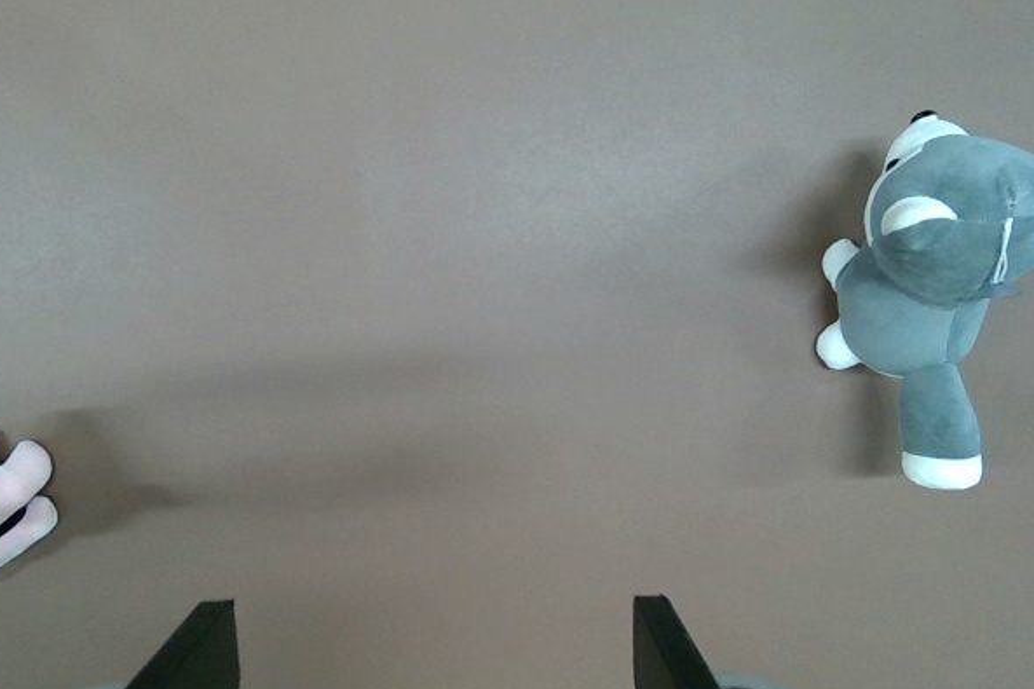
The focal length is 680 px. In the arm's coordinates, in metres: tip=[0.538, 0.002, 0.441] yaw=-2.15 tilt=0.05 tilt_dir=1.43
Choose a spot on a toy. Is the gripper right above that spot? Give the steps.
Toy: at (947, 248)
Where the gripper would land: (484, 362)
Offset right in the image ≈ 0.309 m
Offset up in the image ≈ 0.094 m
Image right, in the arm's axes = (cos(yaw), sin(yaw)) = (cos(-2.15), sin(-2.15)) = (-0.547, -0.837)
Image up, in the arm's axes = (-sin(yaw), cos(yaw)) = (0.837, -0.547)
Move = offset right * image right + offset up * image up = 0.309 * (-0.547, -0.837) + 0.094 * (0.837, -0.547) = (-0.090, -0.310) m
Target = tip + move = (0.538, 0.002) + (-0.090, -0.310) = (0.448, -0.308) m
Distance to move = sqrt((-0.090)^2 + (-0.310)^2) = 0.323 m
Lined up (within 0.02 m)? 0.323 >= 0.02, so no
